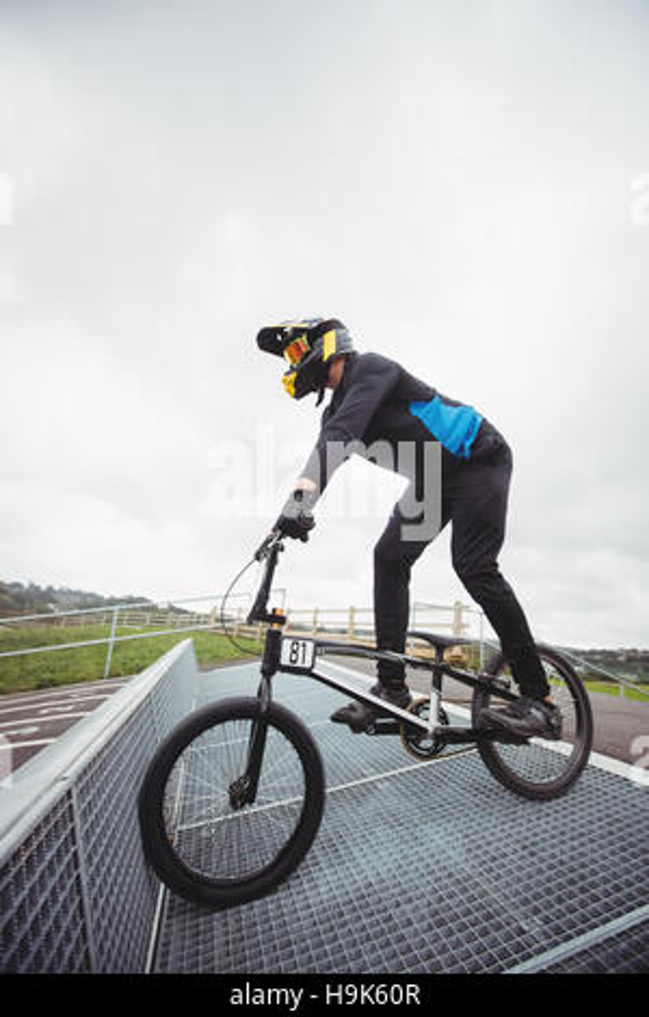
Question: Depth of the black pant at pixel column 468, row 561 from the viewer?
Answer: Somewhere near 59.4 in.

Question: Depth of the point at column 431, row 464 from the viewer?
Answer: Somewhere near 61.5 in.

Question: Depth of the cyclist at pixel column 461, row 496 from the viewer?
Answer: Somewhere near 60.8 in.

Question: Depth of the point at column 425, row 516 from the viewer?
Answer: Somewhere near 63.1 in.

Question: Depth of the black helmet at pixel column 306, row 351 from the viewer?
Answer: Somewhere near 61.1 in.

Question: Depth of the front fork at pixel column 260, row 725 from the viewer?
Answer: Somewhere near 48.8 in.

